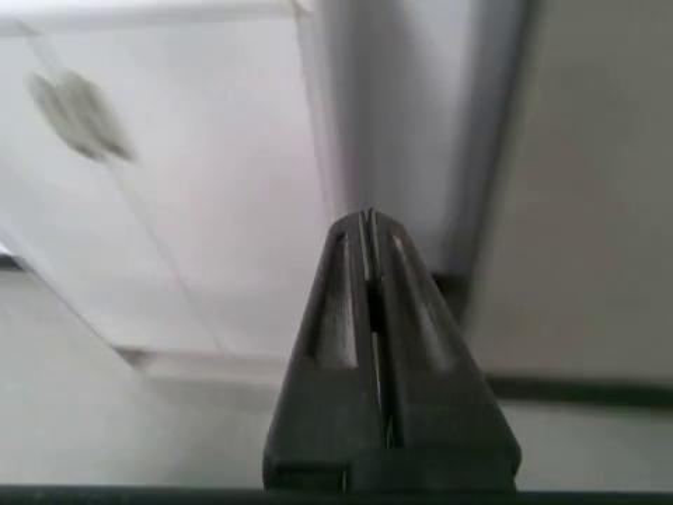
How far off is the spot at pixel (164, 230) from whoever took this picture (centimetres)? A rough figure will do.
Answer: 76 cm
For this image, determine the depth of the spot at pixel (640, 328). Report lengths in centimetres. A rough figure will do.
Answer: 90 cm
From where this photo was taken, how far away is the spot at pixel (56, 366) (centimetres)? A rough figure will do.
Answer: 108 cm
is the spot at pixel (222, 257) more distant from the lens than the spot at pixel (30, 313)
Answer: No
How far is it from the spot at pixel (204, 218) over to the spot at pixel (164, 230) (centimetres)? A rough figure will do.
Answer: 9 cm
Identify the one closer to the camera: the spot at pixel (204, 218) or the spot at pixel (515, 334).
Answer: The spot at pixel (204, 218)
